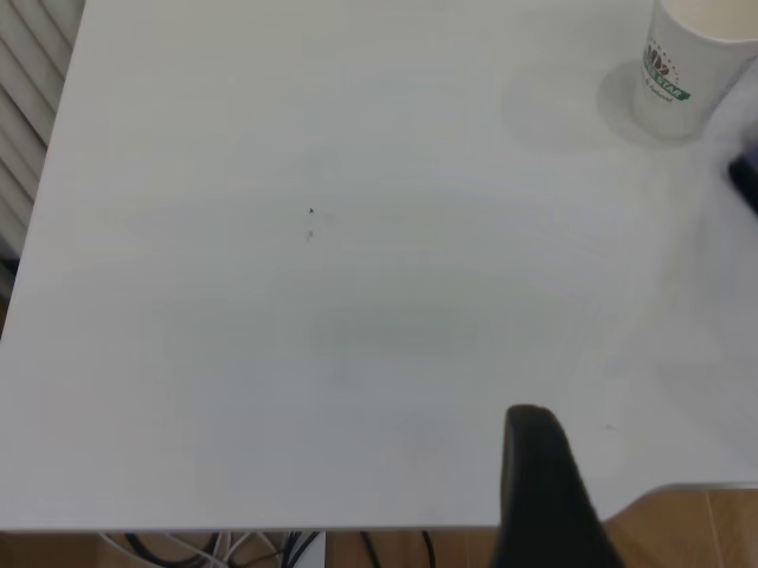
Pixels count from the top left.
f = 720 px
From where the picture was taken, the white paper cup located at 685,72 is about 50.0cm away.
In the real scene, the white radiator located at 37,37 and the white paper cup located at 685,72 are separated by 71.4cm, point to point.
